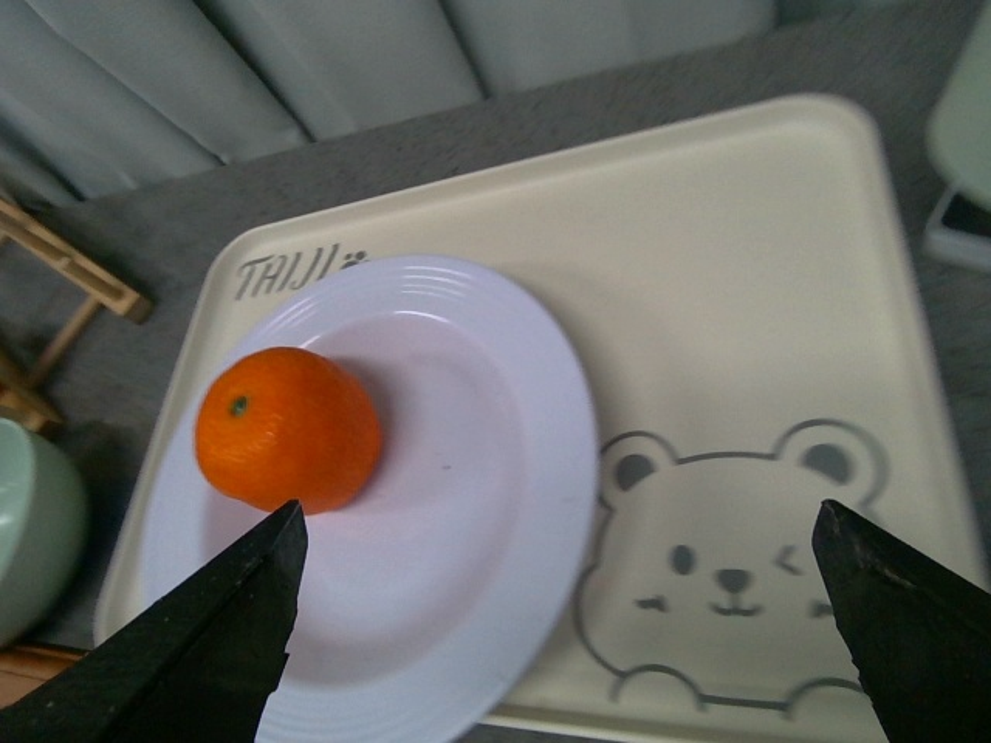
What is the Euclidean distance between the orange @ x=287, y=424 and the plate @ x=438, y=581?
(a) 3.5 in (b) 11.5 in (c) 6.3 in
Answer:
a
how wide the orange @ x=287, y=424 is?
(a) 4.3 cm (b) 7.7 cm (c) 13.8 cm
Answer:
b
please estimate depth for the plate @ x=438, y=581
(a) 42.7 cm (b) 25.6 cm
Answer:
b
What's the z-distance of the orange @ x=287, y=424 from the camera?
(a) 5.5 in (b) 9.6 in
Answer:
b
